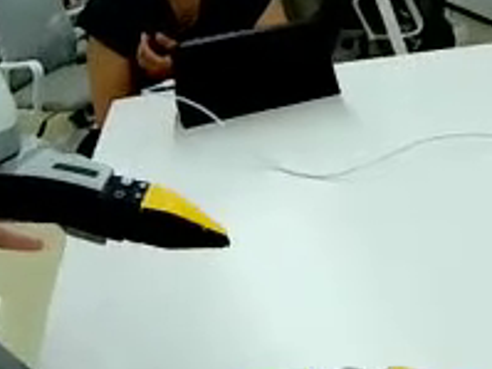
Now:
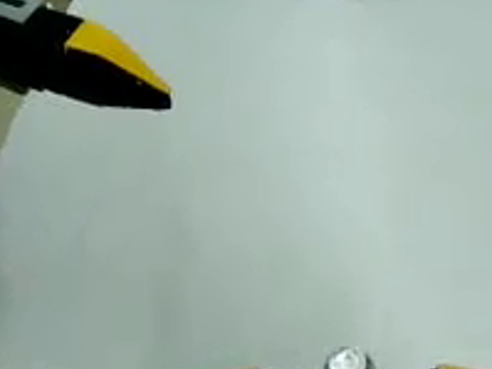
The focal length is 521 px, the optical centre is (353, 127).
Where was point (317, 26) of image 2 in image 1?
[307, 208]
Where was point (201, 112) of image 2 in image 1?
[224, 285]
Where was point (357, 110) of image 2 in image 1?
[350, 275]
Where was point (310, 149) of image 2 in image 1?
[319, 309]
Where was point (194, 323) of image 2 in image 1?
out of view
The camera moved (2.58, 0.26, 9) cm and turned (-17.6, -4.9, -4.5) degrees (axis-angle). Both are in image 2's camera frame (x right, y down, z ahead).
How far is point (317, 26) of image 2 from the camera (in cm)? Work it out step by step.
In image 1: (307, 208)
Lens distortion: small
With the camera's turn undone = (307, 208) rotated by (17.6, 4.9, 4.5) degrees = (352, 45)
Parallax in x = 352 - 317 = 35 px
Pixels from centre = 352 - 353 = -1 px
Depth = (focal length * move right - pixels from centre * move ahead) / parallax = (521 * 2.58 - (-1) * 9) / 35 = (1344.18 - (-9)) / 35 = 1353.18 / 35 = 38.7 cm
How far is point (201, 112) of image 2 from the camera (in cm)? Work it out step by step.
In image 1: (224, 285)
Lens distortion: too large to triangulate
Estimated depth: about 32.3 cm
